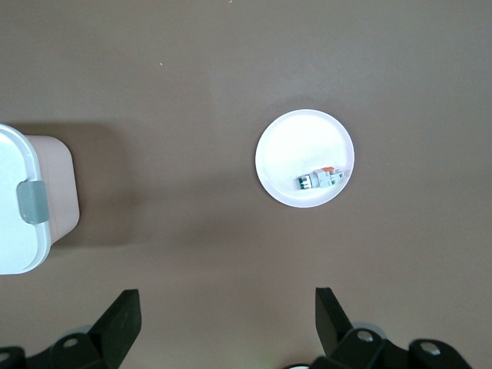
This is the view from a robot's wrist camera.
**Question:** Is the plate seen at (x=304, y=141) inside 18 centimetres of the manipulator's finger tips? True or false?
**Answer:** false

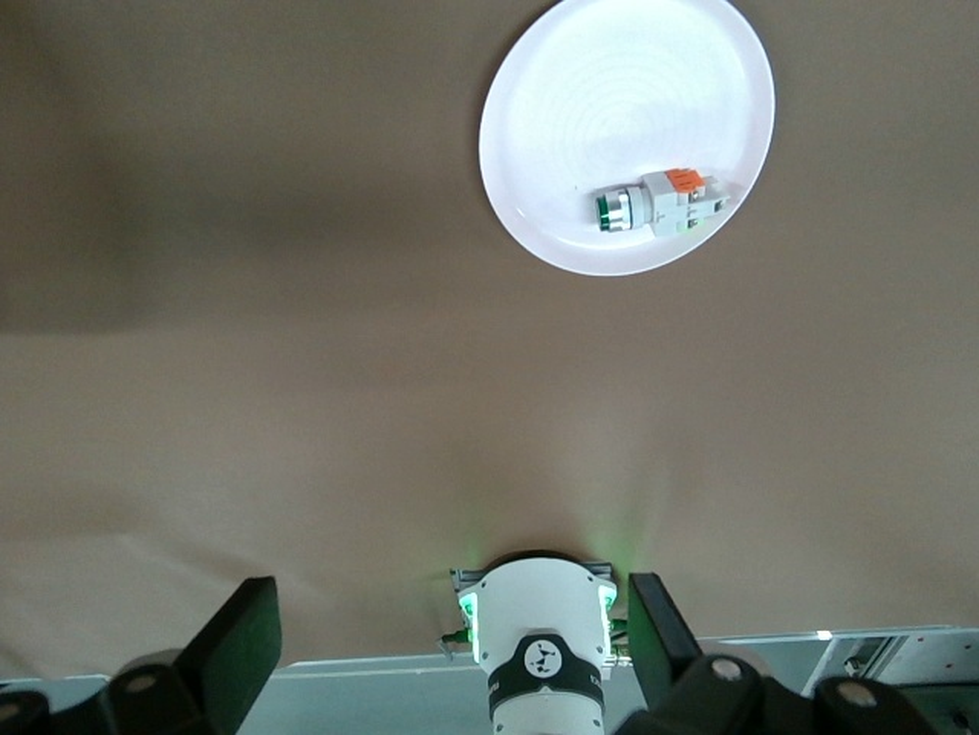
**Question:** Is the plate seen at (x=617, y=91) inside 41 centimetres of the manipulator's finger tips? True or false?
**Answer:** true

